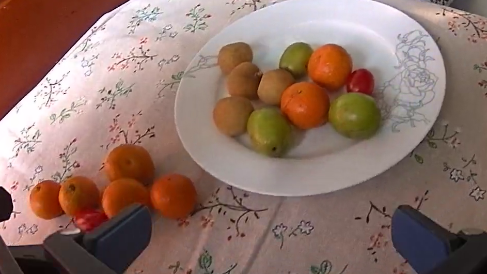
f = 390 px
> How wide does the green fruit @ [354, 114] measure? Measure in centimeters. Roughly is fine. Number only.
3
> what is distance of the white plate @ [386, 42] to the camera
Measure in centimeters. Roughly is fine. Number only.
29
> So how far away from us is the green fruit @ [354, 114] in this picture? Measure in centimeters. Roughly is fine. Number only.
23
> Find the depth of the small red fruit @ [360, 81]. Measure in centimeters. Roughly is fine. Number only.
26
